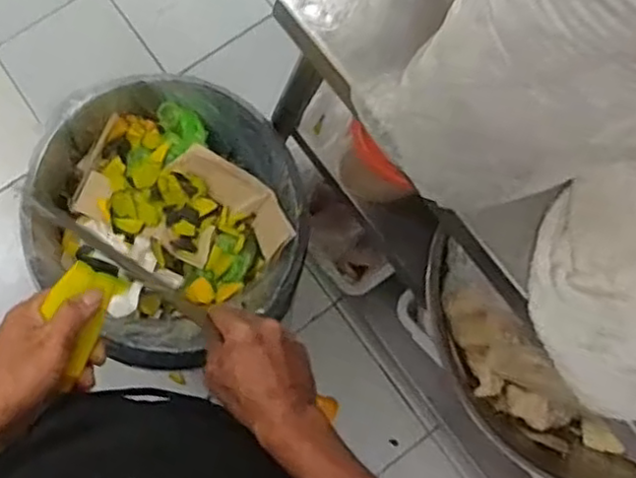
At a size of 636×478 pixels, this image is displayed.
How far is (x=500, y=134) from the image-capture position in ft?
1.410

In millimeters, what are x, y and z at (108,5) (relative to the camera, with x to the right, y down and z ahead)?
(-482, -542, 1407)

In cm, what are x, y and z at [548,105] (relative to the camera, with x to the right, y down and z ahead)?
(12.3, -7.7, 39.9)

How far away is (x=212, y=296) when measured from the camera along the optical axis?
34.46 inches

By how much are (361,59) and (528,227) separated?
19.1 centimetres

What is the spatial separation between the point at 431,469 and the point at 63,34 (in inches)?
46.49

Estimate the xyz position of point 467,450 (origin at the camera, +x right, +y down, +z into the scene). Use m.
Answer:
(0.245, 0.371, 1.345)

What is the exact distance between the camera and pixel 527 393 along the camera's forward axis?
2.785 feet

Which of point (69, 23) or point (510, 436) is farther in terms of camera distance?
point (69, 23)

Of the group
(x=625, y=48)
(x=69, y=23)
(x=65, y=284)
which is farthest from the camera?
(x=69, y=23)

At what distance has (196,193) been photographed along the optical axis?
0.890 meters

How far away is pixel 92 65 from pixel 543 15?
1272 mm

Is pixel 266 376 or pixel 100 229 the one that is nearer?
pixel 266 376

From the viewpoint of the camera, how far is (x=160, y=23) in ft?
5.021

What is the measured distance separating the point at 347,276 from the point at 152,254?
0.397 metres

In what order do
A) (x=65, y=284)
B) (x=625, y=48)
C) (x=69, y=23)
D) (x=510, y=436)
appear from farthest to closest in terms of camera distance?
(x=69, y=23)
(x=510, y=436)
(x=65, y=284)
(x=625, y=48)

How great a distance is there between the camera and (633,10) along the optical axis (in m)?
0.327

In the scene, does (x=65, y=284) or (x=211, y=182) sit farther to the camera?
(x=211, y=182)

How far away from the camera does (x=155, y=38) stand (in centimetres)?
154.1

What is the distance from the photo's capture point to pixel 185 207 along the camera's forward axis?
889mm

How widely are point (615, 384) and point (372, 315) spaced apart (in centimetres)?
79.7

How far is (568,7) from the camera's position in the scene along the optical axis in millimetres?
353

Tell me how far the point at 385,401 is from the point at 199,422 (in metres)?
0.608
